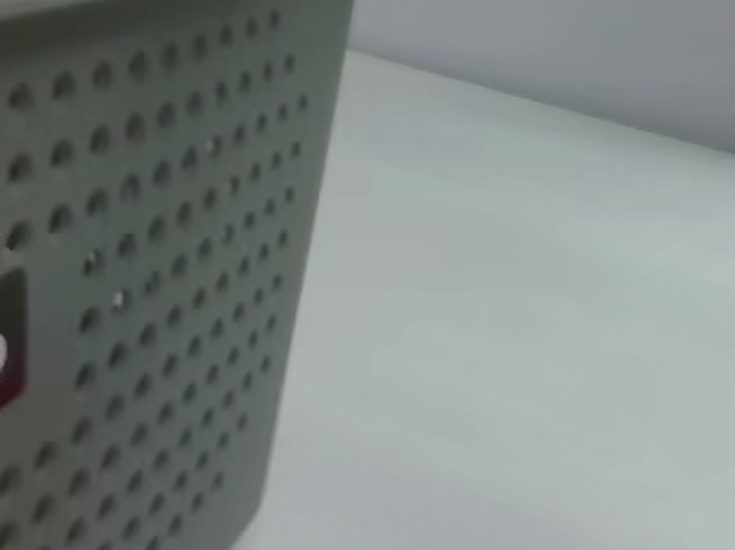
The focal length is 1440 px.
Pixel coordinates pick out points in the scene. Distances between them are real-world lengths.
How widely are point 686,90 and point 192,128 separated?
0.609 metres

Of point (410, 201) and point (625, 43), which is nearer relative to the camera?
point (410, 201)

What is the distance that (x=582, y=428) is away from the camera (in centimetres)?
45.3

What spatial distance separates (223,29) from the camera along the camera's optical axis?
254 mm

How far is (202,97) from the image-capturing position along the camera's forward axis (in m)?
0.254

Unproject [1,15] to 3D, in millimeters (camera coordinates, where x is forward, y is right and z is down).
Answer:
(180, -44, -31)

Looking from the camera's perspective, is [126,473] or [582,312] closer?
[126,473]

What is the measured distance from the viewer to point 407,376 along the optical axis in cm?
46.9

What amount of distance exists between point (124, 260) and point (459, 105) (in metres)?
0.565

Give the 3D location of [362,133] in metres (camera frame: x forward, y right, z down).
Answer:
(0.716, -0.002, -0.070)

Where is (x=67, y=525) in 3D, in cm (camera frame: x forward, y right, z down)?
(24.7, -5.1, 4.3)

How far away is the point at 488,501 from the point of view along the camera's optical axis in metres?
0.402

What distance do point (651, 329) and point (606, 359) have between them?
4.2cm

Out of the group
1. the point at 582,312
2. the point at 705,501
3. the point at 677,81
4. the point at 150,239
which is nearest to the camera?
the point at 150,239

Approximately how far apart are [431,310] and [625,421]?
0.093 meters

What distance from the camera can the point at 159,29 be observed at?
0.762 ft

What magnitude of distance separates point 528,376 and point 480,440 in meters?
0.053

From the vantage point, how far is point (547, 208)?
2.136ft

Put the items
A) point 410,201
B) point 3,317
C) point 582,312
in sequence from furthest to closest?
point 410,201 → point 582,312 → point 3,317

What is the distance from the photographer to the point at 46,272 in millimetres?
220

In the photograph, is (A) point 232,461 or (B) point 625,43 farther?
(B) point 625,43

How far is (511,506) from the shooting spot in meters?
0.401
